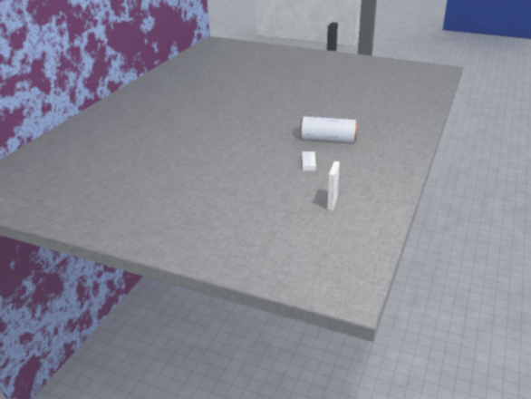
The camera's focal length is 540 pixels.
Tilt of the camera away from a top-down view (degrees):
56
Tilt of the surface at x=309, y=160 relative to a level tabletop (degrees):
1
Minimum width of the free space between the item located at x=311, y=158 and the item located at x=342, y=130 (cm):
6.5
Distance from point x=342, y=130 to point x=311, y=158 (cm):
11.8
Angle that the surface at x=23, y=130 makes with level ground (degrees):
90
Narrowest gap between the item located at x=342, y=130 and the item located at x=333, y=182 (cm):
22.1
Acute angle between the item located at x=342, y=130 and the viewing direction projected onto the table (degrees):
78
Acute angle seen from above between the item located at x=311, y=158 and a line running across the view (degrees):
88
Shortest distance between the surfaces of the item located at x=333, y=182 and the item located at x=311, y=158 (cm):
10.5
